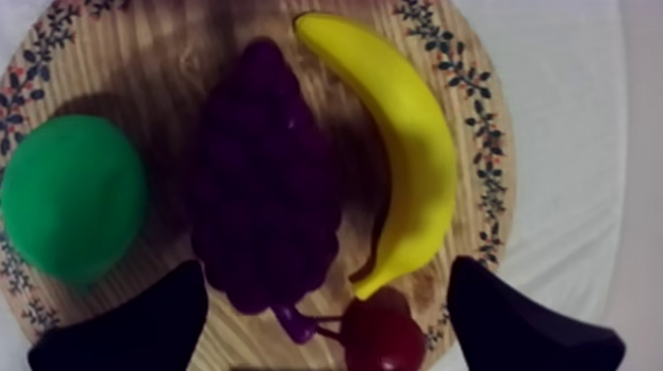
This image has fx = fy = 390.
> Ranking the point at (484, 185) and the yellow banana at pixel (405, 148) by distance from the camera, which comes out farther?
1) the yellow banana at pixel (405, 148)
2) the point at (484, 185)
2)
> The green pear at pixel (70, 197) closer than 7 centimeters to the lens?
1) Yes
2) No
2)
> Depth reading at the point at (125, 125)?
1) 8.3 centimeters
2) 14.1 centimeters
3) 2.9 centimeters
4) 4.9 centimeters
2)
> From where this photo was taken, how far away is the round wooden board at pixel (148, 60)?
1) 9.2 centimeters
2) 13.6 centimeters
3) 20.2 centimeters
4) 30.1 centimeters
2)
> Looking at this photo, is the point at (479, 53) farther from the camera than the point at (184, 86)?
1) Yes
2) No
1)
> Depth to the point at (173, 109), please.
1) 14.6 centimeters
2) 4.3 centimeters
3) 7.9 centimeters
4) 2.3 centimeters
1)
